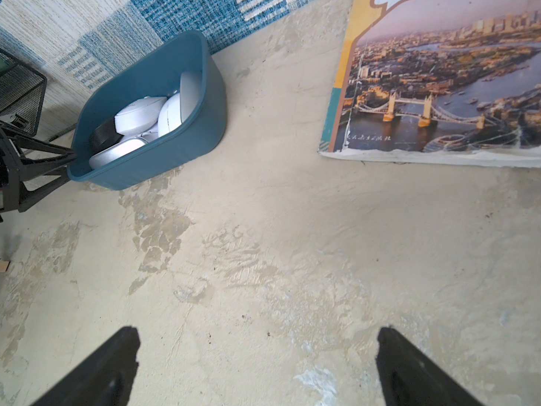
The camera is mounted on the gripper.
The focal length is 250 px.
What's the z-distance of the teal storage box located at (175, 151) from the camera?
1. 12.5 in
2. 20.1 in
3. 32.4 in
1

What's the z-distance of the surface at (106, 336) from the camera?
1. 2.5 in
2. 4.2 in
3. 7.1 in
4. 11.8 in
4

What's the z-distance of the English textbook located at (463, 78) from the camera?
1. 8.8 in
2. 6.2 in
1

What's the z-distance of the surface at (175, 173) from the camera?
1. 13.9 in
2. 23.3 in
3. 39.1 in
1

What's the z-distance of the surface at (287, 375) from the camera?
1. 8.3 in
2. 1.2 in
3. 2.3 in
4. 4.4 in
1

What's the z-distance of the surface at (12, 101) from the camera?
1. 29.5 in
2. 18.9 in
2

